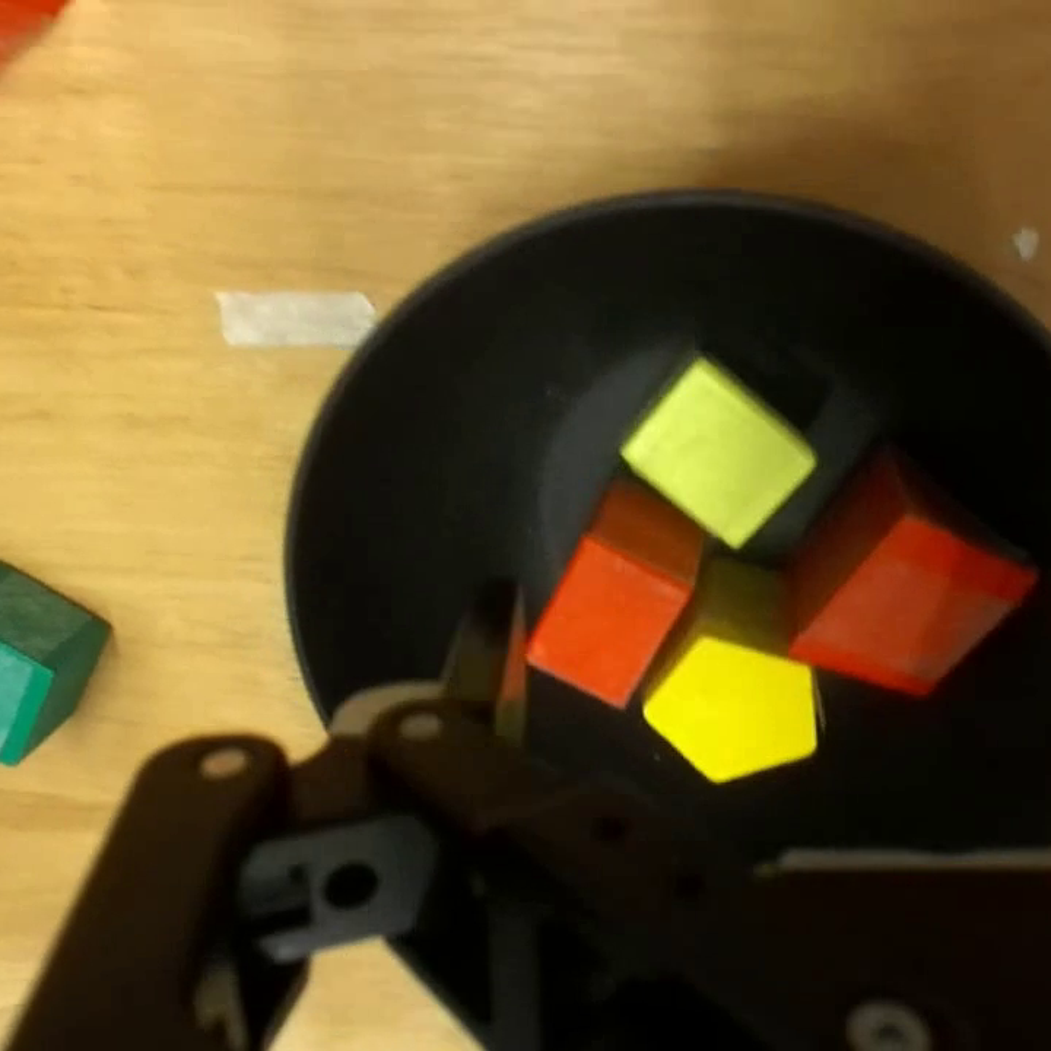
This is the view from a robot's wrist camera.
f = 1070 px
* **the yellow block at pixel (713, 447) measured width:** 34 mm.
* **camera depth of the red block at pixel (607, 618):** 239 mm.
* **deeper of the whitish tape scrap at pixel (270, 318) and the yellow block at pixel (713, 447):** The whitish tape scrap.
